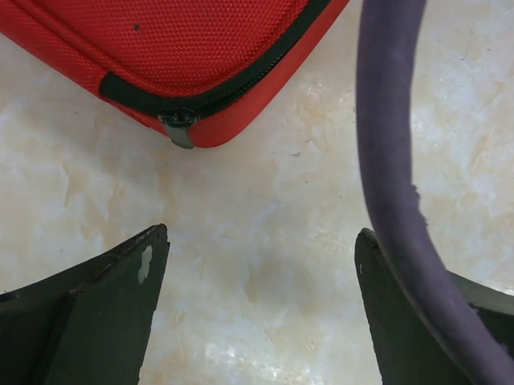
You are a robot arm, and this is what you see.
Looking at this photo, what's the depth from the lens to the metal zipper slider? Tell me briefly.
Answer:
About 126 millimetres.
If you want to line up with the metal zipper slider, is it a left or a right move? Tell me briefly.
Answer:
Left, no doubt.
